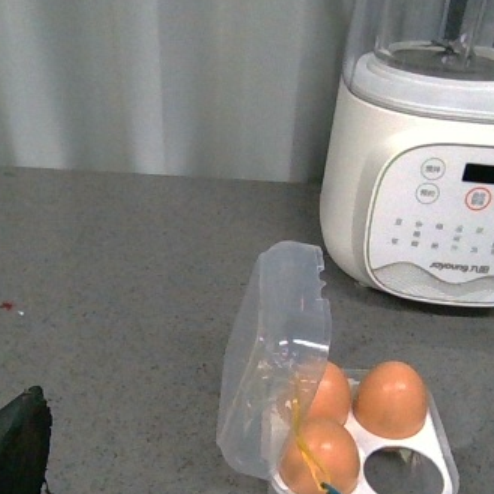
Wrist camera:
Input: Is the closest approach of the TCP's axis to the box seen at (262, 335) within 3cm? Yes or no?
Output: No.
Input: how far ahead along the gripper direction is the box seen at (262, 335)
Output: 118mm more.
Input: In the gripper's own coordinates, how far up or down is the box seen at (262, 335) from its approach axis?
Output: You'd move 67mm down.
